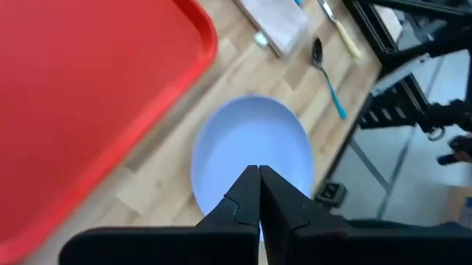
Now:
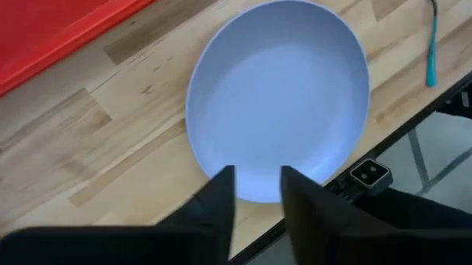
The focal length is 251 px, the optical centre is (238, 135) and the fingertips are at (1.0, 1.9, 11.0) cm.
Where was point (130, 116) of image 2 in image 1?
[152, 207]
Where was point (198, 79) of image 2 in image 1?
[195, 162]
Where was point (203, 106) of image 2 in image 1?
[202, 179]
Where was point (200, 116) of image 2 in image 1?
[202, 187]
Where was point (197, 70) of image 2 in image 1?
[193, 156]
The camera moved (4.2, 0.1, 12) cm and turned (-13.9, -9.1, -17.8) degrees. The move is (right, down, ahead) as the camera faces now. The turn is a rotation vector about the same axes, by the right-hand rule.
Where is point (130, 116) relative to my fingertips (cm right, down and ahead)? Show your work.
In image 1: (152, 207)
Lens distortion: small
Corrected for the turn = (152, 207) rotated by (13.9, 9.1, 17.8) degrees = (188, 122)
Disparity in x = 188 - 130 = 58 px
Pixels from centre = 188 - 238 = -50 px
Depth = (focal length * move right - pixels from centre * move ahead) / disparity = (251 * 4.2 - (-50) * 12) / 58 = (1054.2 - (-600)) / 58 = 1654.2 / 58 = 28.5 cm
Right of the camera = (x - centre x) * depth / focal length = (130 - 238) * 28.5 / 251 = -12.3 cm
Down from the camera = (y - centre y) * depth / focal length = (116 - 135) * 28.5 / 251 = -2.2 cm
Offset = (right, down, depth) - fingertips = (-12.3, -2.2, 28.5) - (1.0, 1.9, 11.0) = (-13.3, -4.1, 17.5) cm
Between the fingers? no
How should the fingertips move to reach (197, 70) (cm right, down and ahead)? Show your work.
In image 1: (193, 156)
Lens distortion: small
Corrected for the turn = (193, 156) rotated by (13.9, 9.1, 17.8) degrees = (238, 87)
Disparity in x = 238 - 197 = 41 px
Pixels from centre = 238 - 238 = 0 px
Depth = (focal length * move right - pixels from centre * move ahead) / disparity = (251 * 4.2 - 0 * 12) / 41 = (1054.2 - 0) / 41 = 1054.2 / 41 = 25.7 cm
Right of the camera = (x - centre x) * depth / focal length = (197 - 238) * 25.7 / 251 = -4.2 cm
Down from the camera = (y - centre y) * depth / focal length = (70 - 135) * 25.7 / 251 = -6.7 cm
Offset = (right, down, depth) - fingertips = (-4.2, -6.7, 25.7) - (1.0, 1.9, 11.0) = (-5.2, -8.6, 14.7) cm
Between the fingers? no
